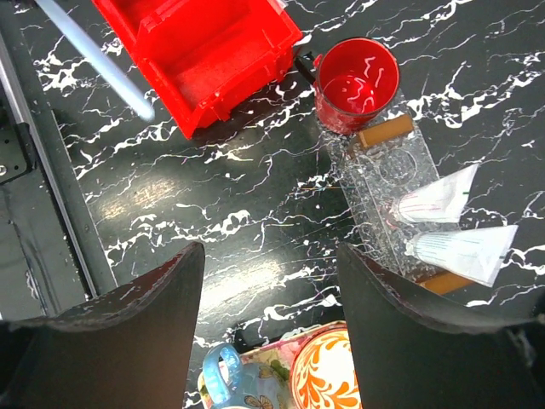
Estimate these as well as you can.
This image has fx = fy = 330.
**Question:** The red cup at [356, 84]: how far in front of the fingers, along the direction the hand points?
**Answer:** about 317 mm

**Question:** What's the lateral misalignment of the toothpaste at [472, 255] relative to the jaws?
**Answer:** right: 160 mm

**Question:** How far is the red cup at [356, 84] laterally from where the fingertips are?
**Answer:** right: 107 mm

**Question:** The handle at [220, 394] right of the gripper? Answer yes or no.
**Answer:** no

